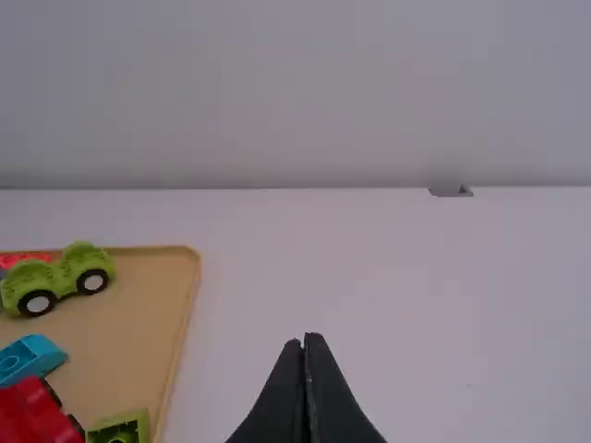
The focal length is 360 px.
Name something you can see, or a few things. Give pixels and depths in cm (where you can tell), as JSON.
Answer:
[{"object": "green car", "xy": [64, 273], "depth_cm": 35.9}, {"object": "blue block", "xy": [37, 351], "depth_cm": 28.3}, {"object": "tan tray", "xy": [176, 291], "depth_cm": 37.0}, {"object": "green block", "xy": [134, 429]}]

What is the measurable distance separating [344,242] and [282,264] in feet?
0.29

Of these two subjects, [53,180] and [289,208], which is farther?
[53,180]

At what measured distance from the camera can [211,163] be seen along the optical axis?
0.57 meters

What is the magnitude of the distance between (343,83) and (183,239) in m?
0.31

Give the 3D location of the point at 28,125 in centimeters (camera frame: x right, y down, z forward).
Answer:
(-40.6, -14.8, 52.6)

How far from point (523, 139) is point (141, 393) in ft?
2.03

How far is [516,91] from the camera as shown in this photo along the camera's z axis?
1.733 feet

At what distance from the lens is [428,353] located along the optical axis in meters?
0.31

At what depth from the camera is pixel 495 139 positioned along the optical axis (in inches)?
22.37

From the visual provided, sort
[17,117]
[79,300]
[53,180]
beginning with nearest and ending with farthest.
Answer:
[79,300] → [17,117] → [53,180]

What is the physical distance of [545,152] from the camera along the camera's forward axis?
58.4 centimetres

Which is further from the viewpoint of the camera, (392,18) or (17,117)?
(17,117)

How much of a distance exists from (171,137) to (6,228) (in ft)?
0.81

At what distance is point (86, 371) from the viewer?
291mm

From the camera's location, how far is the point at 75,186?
1.915ft

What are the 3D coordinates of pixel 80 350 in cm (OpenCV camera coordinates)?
(-19.2, 10.8, 30.8)

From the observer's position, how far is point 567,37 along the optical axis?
0.49 m
